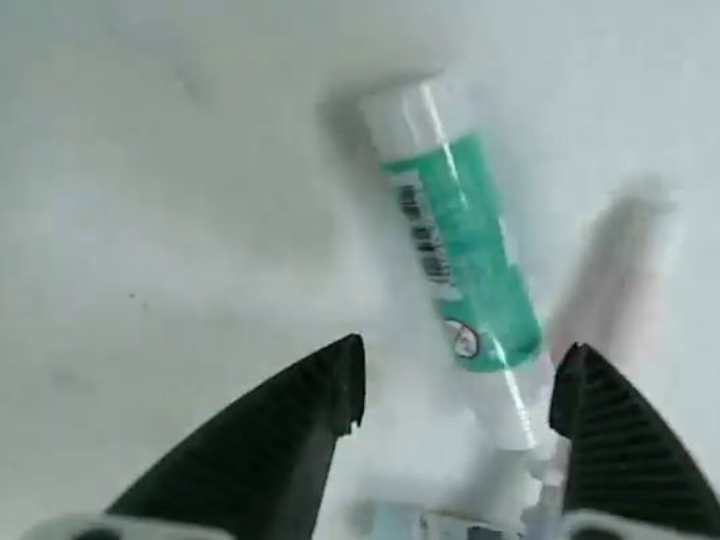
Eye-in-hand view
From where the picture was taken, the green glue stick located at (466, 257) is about 13.9 cm away.
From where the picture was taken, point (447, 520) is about 18.1 cm away.
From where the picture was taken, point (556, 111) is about 13.8 cm away.
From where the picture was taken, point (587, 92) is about 13.7 cm away.
